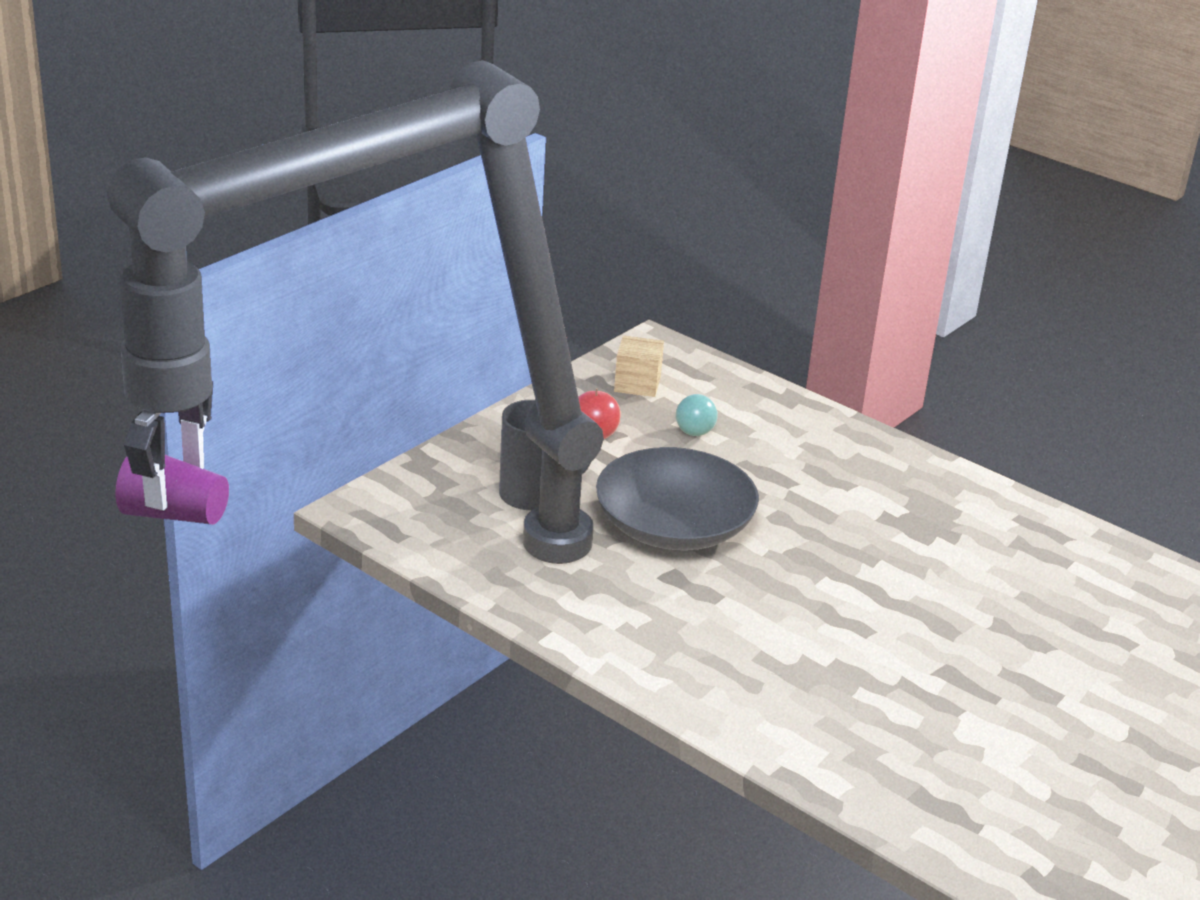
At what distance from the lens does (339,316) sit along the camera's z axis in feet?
8.106

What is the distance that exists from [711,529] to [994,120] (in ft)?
6.867

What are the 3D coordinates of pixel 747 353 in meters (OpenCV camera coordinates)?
(0.334, -0.218, 4.133)

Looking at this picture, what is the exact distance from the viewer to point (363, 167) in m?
1.735

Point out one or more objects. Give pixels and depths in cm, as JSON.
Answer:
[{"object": "bowl", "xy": [677, 497], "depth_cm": 227.0}, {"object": "block", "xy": [638, 366], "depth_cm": 246.0}]

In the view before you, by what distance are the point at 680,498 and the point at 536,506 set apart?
18.1 cm

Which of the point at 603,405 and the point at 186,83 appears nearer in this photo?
the point at 603,405

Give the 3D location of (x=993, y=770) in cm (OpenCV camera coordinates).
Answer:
(40.7, 33.1, 188.8)

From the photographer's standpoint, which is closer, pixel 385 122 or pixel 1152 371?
pixel 385 122

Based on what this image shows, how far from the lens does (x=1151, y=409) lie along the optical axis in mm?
4031

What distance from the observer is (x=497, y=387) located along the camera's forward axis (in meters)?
2.826

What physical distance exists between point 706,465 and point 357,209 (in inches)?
23.17

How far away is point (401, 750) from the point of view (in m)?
2.957

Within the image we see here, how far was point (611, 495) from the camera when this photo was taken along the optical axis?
223.2 centimetres

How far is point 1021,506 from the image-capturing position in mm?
2309

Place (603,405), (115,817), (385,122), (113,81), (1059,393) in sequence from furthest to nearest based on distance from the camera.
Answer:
(113,81), (1059,393), (115,817), (603,405), (385,122)

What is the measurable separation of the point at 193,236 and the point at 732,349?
258.9 centimetres

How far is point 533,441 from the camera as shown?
6.904ft
